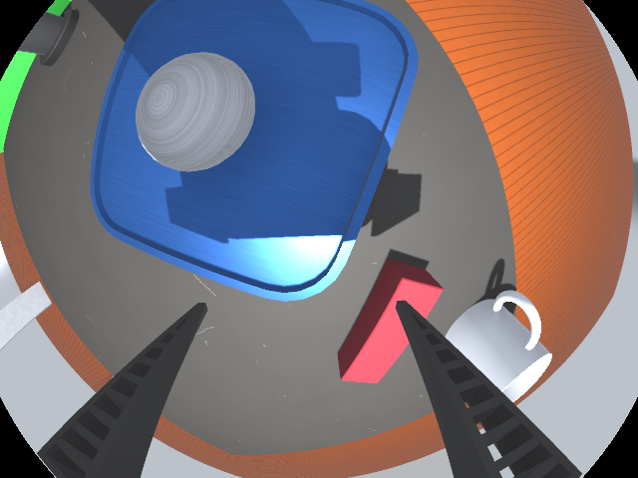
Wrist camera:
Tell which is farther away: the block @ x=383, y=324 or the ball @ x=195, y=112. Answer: the block
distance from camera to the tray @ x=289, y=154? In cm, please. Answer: 13.4 centimeters
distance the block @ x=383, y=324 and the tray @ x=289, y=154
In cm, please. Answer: 13.1 centimeters
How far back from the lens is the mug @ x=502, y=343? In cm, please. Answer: 13.0 centimeters
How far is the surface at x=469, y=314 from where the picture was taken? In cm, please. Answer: 18.0 centimeters
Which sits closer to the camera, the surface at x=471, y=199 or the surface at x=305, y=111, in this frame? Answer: the surface at x=305, y=111
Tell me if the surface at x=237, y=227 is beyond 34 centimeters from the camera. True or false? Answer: false
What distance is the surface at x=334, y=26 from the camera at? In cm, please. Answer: 10.2 centimeters
